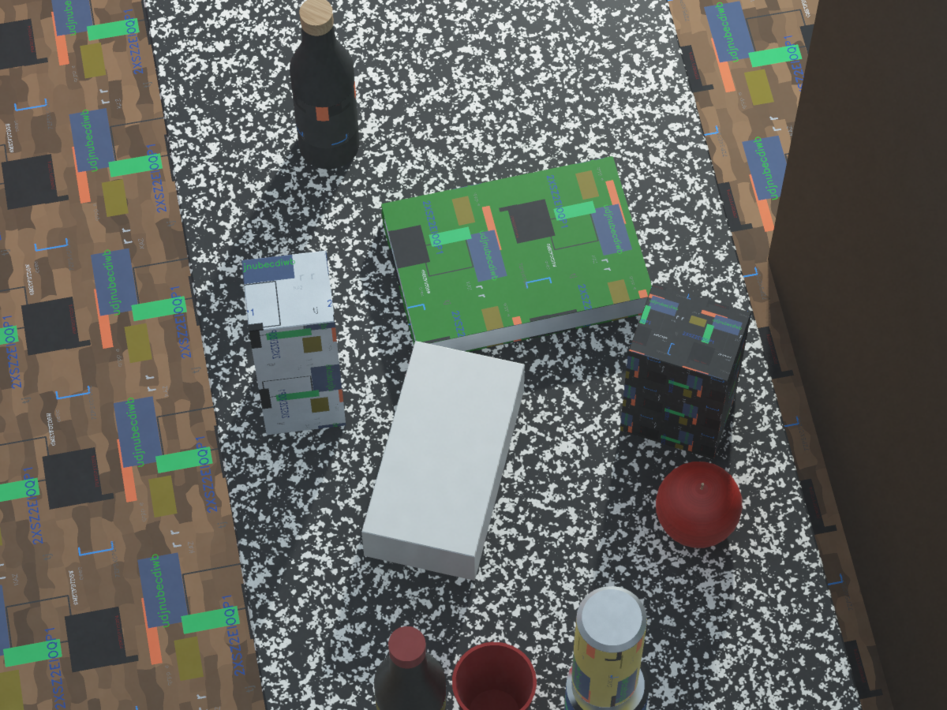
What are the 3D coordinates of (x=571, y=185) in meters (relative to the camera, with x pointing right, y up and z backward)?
(0.094, 0.162, -2.592)

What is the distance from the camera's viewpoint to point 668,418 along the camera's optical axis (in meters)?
2.459

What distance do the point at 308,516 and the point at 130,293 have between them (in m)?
1.154

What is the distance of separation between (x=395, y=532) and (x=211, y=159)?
462 millimetres

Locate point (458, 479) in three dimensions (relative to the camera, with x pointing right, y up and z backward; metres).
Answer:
(-0.014, -0.112, -2.432)

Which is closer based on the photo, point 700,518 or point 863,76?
point 700,518

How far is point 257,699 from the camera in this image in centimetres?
332.0

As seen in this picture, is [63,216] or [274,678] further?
[63,216]

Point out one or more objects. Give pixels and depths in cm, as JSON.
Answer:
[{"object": "bottle", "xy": [323, 91], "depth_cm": 251.6}]

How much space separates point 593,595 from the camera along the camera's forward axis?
2.040m

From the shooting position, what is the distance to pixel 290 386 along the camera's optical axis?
2.430 metres

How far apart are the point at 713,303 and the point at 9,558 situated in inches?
52.12

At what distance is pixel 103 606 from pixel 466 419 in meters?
1.053

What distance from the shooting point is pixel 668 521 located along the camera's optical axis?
2.421 metres

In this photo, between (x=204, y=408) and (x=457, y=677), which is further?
(x=204, y=408)

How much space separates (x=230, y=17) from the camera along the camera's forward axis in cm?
272.1

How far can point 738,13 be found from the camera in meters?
3.762

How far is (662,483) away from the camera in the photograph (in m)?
2.439
